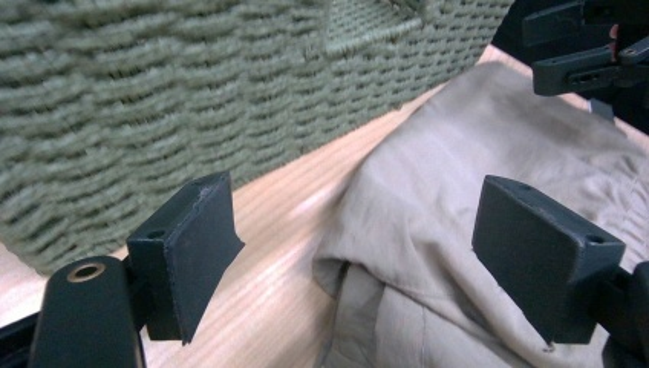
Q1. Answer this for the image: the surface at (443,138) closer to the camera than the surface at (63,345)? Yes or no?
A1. No

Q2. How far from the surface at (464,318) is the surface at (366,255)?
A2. 2.0 inches

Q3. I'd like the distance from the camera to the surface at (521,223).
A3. 3.1 inches

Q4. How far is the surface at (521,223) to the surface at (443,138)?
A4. 6.3 inches

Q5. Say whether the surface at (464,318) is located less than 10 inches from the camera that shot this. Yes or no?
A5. Yes

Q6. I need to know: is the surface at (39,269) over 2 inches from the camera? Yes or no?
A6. Yes

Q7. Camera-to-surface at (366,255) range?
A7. 5.8 inches

